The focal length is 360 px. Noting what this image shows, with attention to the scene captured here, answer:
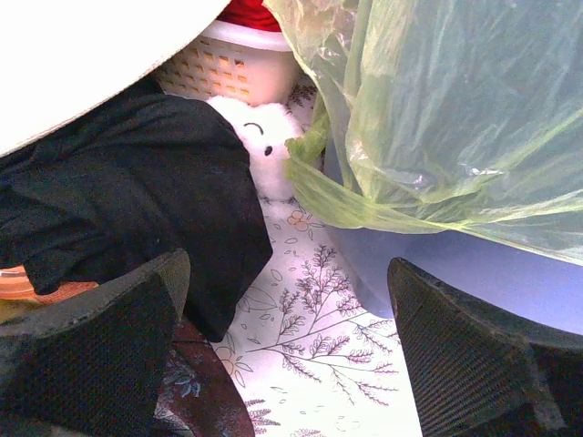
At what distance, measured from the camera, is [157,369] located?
0.120 meters

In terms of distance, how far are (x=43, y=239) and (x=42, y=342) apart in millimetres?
127

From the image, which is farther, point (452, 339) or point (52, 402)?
point (452, 339)

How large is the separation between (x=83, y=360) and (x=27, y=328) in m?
0.014

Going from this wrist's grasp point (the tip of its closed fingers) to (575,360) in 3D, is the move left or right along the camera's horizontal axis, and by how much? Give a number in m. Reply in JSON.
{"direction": "right", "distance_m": 0.044}

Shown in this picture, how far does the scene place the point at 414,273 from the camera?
122 millimetres

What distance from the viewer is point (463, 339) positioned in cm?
8.6

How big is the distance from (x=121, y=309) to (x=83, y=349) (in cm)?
1.7

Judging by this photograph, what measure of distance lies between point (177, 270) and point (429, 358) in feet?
0.311

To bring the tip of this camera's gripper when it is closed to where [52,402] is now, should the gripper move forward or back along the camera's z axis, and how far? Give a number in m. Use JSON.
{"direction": "back", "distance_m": 0.081}

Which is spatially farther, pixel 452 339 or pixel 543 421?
pixel 452 339

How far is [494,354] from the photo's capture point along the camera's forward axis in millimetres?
73

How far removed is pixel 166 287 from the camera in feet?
0.412

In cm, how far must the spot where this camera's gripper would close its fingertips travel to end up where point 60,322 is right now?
8.9

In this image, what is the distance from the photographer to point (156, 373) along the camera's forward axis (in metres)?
0.119

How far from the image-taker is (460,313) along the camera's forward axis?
88 millimetres

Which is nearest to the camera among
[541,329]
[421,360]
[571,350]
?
[571,350]

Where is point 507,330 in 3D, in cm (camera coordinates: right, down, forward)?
(4.7, 2.3, 7.6)

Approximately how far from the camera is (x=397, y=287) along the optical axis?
0.459 ft

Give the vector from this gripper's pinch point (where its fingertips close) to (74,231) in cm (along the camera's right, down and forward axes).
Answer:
(-10.3, -1.2, 2.0)

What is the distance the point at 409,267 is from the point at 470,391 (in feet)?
0.174

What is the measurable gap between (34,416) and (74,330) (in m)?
0.016

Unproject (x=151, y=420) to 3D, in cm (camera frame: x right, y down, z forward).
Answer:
(-4.7, 6.5, 11.7)

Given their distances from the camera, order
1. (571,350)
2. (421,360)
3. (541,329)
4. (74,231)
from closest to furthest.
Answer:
1. (571,350)
2. (541,329)
3. (421,360)
4. (74,231)

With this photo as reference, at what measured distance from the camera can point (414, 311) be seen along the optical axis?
119 millimetres

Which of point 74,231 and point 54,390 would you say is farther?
point 74,231

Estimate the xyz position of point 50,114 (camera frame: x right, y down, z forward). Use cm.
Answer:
(-11.4, -5.2, 16.5)
